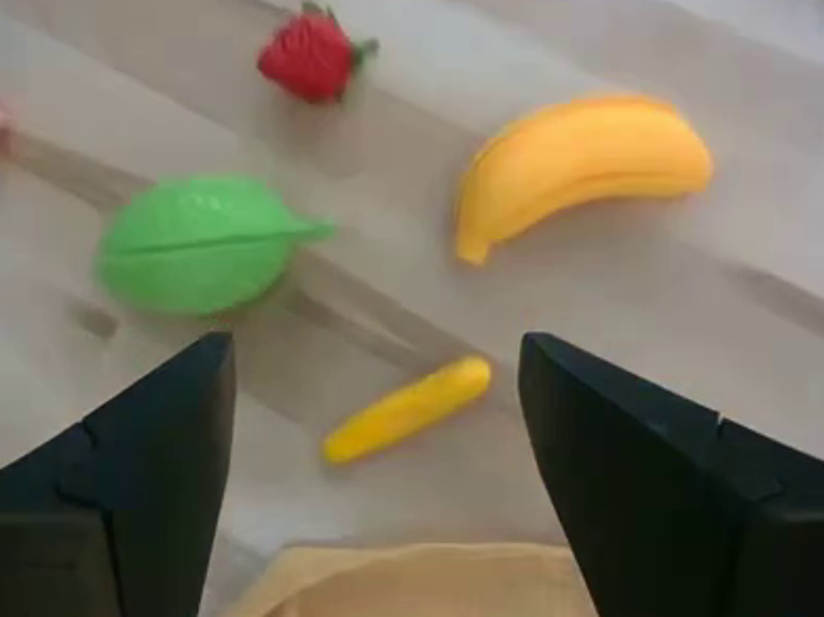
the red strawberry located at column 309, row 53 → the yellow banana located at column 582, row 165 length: 10.6 cm
